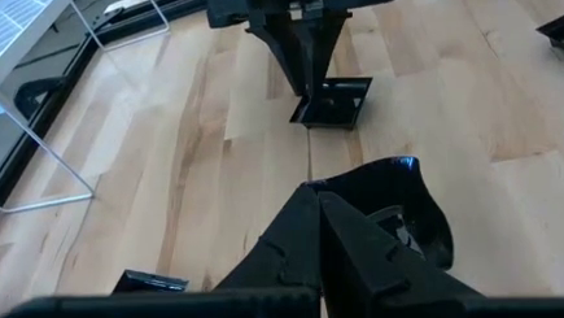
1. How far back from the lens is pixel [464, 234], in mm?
I'd say 270 mm.
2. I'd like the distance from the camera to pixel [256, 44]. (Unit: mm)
It's roughly 525 mm from the lens.
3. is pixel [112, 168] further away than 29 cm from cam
Yep.
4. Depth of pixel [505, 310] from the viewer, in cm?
Depth: 3.7 cm.
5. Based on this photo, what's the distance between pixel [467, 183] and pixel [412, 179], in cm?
About 5.2 cm.
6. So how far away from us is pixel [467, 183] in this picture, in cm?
It's 29.4 cm away.
